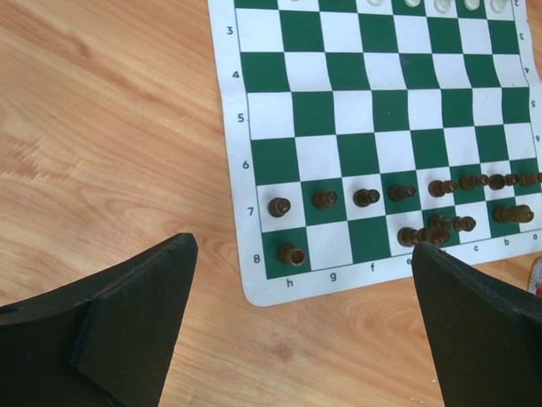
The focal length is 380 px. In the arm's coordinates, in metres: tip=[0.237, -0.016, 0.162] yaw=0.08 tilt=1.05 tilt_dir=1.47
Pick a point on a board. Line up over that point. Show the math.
Board: pixel (383, 96)
Where the gripper would land: (244, 250)
Error right in the picture ≈ 0.118 m
Error up in the picture ≈ 0.140 m
Picture right, in the arm's axes = (cos(yaw), sin(yaw)) = (cos(0.08), sin(0.08)) = (0.997, 0.080)
Picture up, in the arm's axes = (-sin(yaw), cos(yaw)) = (-0.080, 0.997)
Move = error right × picture right + error up × picture up = 0.118 × (0.997, 0.080) + 0.140 × (-0.080, 0.997) = (0.106, 0.149) m
Goal = tip + move = (0.237, -0.016) + (0.106, 0.149) = (0.343, 0.133) m
Distance to move = √(0.106² + 0.149²) = 0.183 m
Lined up to begin with (within 0.02 m)? 0.183 ≥ 0.02, so no
